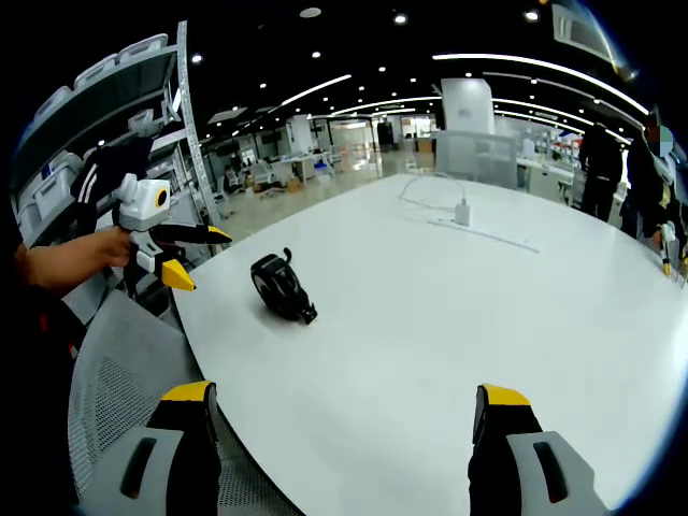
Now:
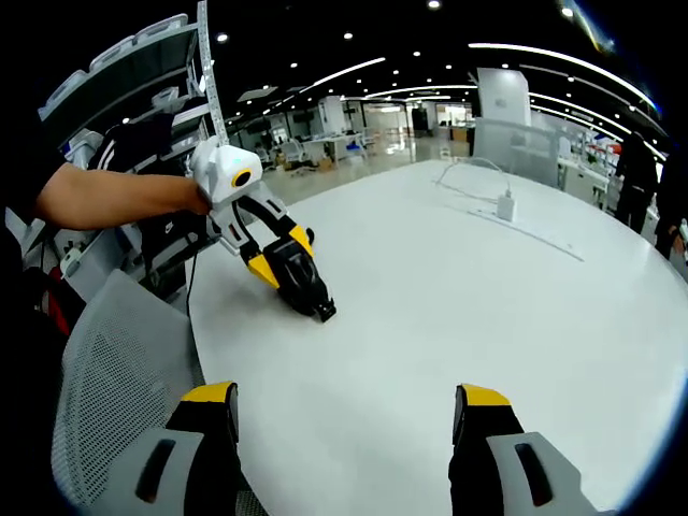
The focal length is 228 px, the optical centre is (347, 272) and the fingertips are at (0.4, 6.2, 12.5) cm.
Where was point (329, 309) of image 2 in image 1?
[311, 312]
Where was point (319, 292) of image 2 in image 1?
[302, 300]
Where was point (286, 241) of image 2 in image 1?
[271, 258]
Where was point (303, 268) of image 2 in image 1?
[288, 279]
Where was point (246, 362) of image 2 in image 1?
[240, 369]
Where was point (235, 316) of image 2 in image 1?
[227, 326]
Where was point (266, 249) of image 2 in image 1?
[254, 266]
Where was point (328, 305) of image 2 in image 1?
[310, 309]
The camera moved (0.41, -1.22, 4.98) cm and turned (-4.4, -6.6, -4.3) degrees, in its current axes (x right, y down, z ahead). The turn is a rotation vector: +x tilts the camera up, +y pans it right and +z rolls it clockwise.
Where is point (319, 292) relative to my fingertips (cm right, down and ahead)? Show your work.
In image 1: (302, 300)
Lens distortion: small
Without the rotation = (302, 300) rotated by (4.4, 6.6, 4.3) degrees = (328, 280)
Parallax in y = 280 - 292 = -12 px
Pixels from centre = 280 - 272 = 8 px
Depth = (focal length · move down - pixels from centre · move ahead) / parallax = (228 · (-1.22) - 8 · 4.98) / (-12) = (-278.16 - 39.84) / (-12) = -318 / (-12) = 26.5 cm
Right of the camera = (x - centre x) · depth / focal length = (319 - 347) · 26.5 / 228 = -3.3 cm
Down from the camera = (y - centre y) · depth / focal length = (292 - 272) · 26.5 / 228 = 2.3 cm
Offset = (right, down, depth) - fingertips = (-3.3, 2.3, 26.5) - (0.4, 6.2, 12.5) = (-3.7, -3.9, 14.0) cm
Would closing now pinch that exact spot? no
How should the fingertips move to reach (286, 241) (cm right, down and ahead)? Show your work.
In image 1: (271, 258)
Lens distortion: too large to triangulate
Depth ≈ 27.3 cm
Right of the camera ≈ -7.5 cm
Down from the camera ≈ -3.8 cm
Offset = (right, down, depth) - fingertips = (-7.5, -3.8, 27.3) - (0.4, 6.2, 12.5) = (-7.9, -10.0, 14.8) cm
Would closing now pinch that exact spot? no
